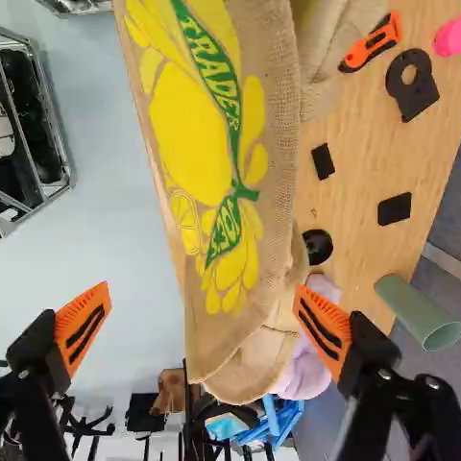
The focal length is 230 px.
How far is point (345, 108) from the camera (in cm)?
39.3
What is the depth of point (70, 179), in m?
1.069
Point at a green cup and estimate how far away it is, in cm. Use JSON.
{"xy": [431, 326], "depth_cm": 44.8}
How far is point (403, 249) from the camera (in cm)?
54.7
